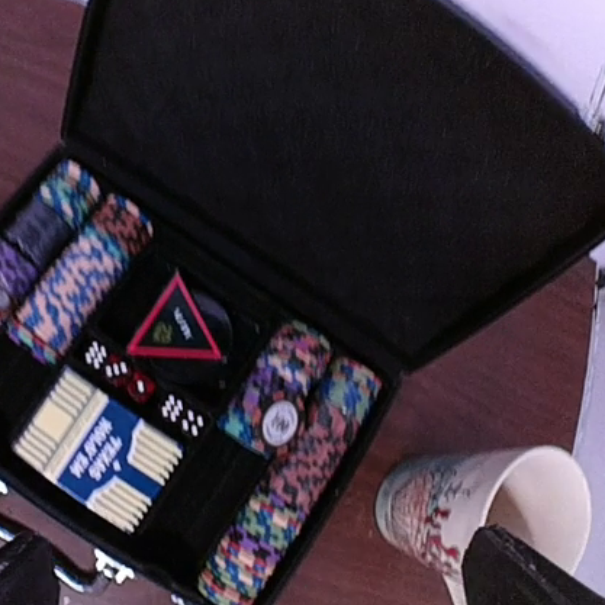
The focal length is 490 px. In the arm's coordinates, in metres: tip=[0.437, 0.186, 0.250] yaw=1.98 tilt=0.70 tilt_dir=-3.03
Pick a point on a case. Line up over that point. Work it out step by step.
Case: pixel (341, 157)
Where the gripper would land: (179, 477)
Gap right in the picture ≈ 0.075 m
Gap up in the picture ≈ 0.167 m
Picture right, in the arm's axes = (cos(yaw), sin(yaw)) = (cos(1.98), sin(1.98)) = (-0.398, 0.917)
Picture up, in the arm's axes = (-sin(yaw), cos(yaw)) = (-0.917, -0.398)
Move = gap right * picture right + gap up * picture up = 0.075 * (-0.398, 0.917) + 0.167 * (-0.917, -0.398) = (-0.183, 0.002) m
New position = tip + move = (0.437, 0.186) + (-0.183, 0.002) = (0.254, 0.188) m
Length of the move = sqrt((-0.183)^2 + 0.002^2) = 0.183 m
Lined up before the move (within 0.02 m)? 0.183 >= 0.02, so no
